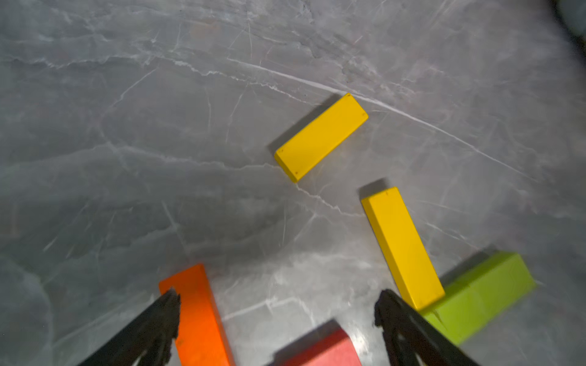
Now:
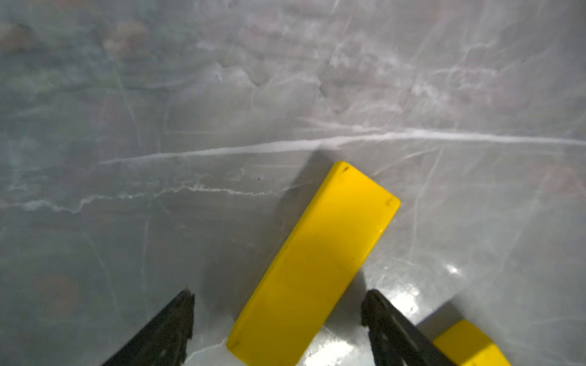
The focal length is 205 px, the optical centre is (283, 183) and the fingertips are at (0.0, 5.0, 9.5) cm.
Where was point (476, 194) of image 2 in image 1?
[399, 136]
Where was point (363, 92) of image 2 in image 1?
[360, 78]
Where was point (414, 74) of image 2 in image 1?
[382, 80]
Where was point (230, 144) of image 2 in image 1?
[295, 75]
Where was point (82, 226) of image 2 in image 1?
[204, 83]
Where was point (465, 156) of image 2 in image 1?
[397, 119]
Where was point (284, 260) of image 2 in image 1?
[313, 123]
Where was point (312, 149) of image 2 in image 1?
[333, 92]
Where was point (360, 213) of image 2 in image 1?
[350, 115]
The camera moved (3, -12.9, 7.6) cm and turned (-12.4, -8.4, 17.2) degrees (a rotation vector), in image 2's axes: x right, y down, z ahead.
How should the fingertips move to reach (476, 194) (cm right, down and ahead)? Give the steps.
Match in image 1: (399, 136)
Lens distortion: small
With the camera's turn undone = (399, 136) rotated by (12.4, 8.4, -17.2) degrees = (426, 33)
Parallax in y = 33 − 194 = -161 px
Pixels from centre = 33 − 183 = -150 px
Depth = (focal length × move down − pixels from centre × move ahead) / parallax = (205 × (-12.9) − (-150) × 7.6) / (-161) = (-2644.5 − (-1140)) / (-161) = -1504.5 / (-161) = 9.3 cm
Right of the camera = (x − centre x) × depth / focal length = (476 − 283) × 9.3 / 205 = 8.8 cm
Down from the camera = (y − centre y) × depth / focal length = (194 − 183) × 9.3 / 205 = 0.5 cm
Offset = (right, down, depth) − fingertips = (8.8, 0.5, 9.3) − (0.0, 5.0, 9.5) = (8.8, -4.5, -0.2) cm
Between the fingers? no
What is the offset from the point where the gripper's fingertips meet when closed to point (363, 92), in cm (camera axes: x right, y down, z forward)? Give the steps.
Match in image 1: (360, 78)
Lens distortion: small, but non-square pixels can throw off triangulation
Estimated depth ≈ 10.0 cm
Right of the camera ≈ 3.9 cm
Down from the camera ≈ -4.2 cm
Offset = (right, down, depth) − fingertips = (3.9, -4.2, 10.0) − (0.0, 5.0, 9.5) = (3.9, -9.2, 0.5) cm
Between the fingers? no
